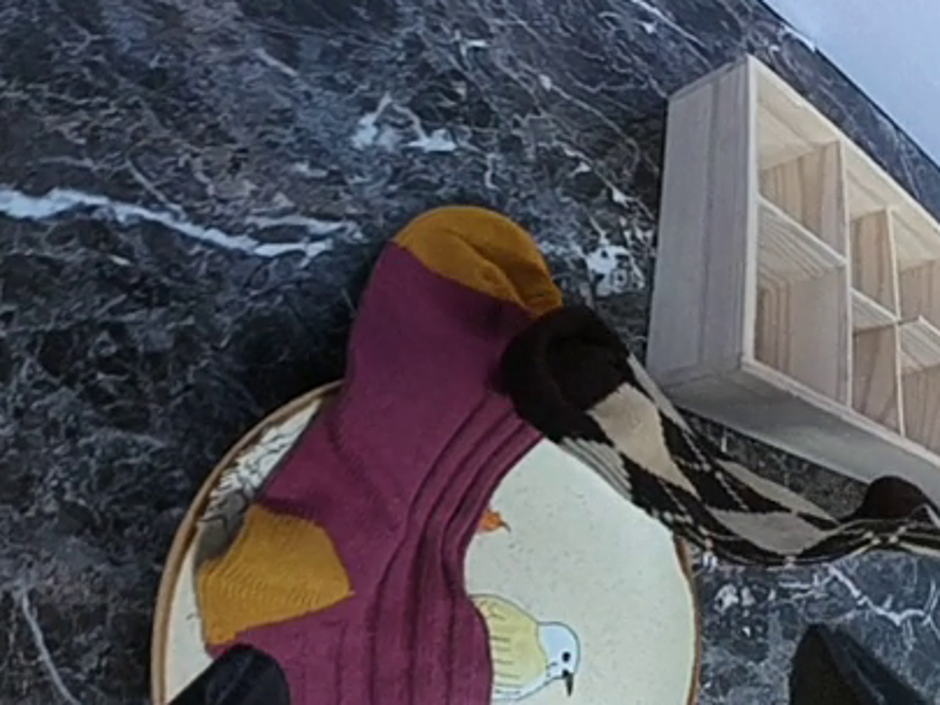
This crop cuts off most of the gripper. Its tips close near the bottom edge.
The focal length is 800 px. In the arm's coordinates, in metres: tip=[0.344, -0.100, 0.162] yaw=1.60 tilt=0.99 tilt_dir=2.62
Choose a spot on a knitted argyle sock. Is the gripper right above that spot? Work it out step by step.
Knitted argyle sock: pixel (340, 578)
Where the gripper would land: (230, 609)
Error right in the image ≈ 0.033 m
Error up in the image ≈ 0.010 m
Image right, in the arm's axes = (cos(yaw), sin(yaw)) = (cos(1.60), sin(1.60)) = (-0.029, 1.000)
Image up, in the arm's axes = (-sin(yaw), cos(yaw)) = (-1.000, -0.029)
Move = error right × image right + error up × image up = 0.033 × (-0.029, 1.000) + 0.010 × (-1.000, -0.029) = (-0.011, 0.033) m
New position = tip + move = (0.344, -0.100) + (-0.011, 0.033) = (0.333, -0.067) m
Distance to move = √((-0.011)² + 0.033²) = 0.035 m
Lined up (within 0.02 m)? 0.035 ≥ 0.02, so no
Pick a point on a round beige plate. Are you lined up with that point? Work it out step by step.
Round beige plate: pixel (572, 571)
Where the gripper would land: (230, 609)
Error right in the image ≈ 0.126 m
Error up in the image ≈ 0.012 m
Image right, in the arm's axes = (cos(yaw), sin(yaw)) = (cos(1.60), sin(1.60)) = (-0.029, 1.000)
Image up, in the arm's axes = (-sin(yaw), cos(yaw)) = (-1.000, -0.029)
Move = error right × image right + error up × image up = 0.126 × (-0.029, 1.000) + 0.012 × (-1.000, -0.029) = (-0.016, 0.126) m
New position = tip + move = (0.344, -0.100) + (-0.016, 0.126) = (0.328, 0.026) m
Distance to move = √((-0.016)² + 0.126²) = 0.127 m
Lined up (within 0.02 m)? 0.127 ≥ 0.02, so no
